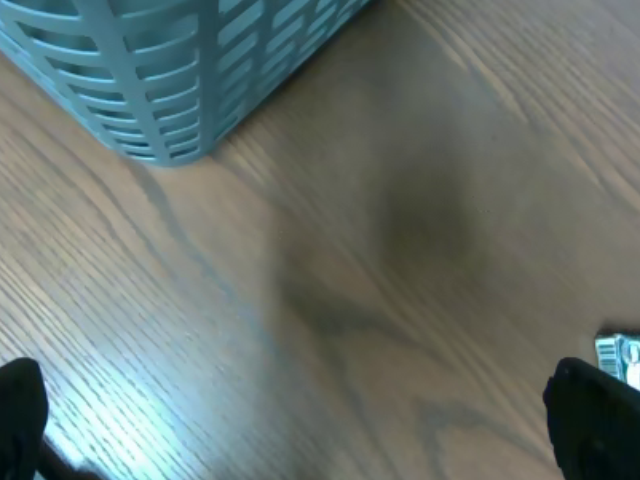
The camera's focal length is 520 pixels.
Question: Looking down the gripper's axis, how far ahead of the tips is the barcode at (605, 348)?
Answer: 19.4 cm

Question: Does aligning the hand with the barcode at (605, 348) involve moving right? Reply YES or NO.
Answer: YES

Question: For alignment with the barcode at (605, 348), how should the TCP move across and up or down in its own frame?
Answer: right 20.6 cm, then down 16.0 cm

